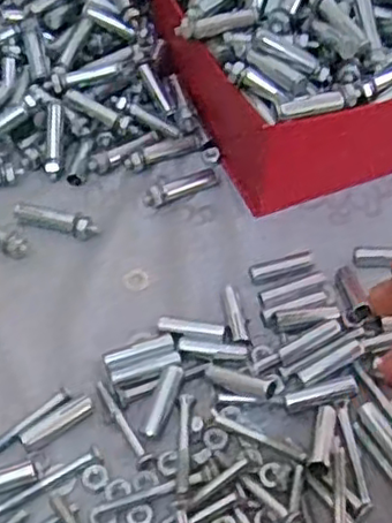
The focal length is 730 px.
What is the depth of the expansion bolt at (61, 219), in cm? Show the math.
Opposite edges: (13, 209), (99, 231)
Real size ≈ 5.6 cm
Size in pixels = √((99 - 13)² + (231 - 209)²) = 89 px
Depth = focal length × real size / size in pixels = 730 × 5.6 / 89 = 45.9 cm
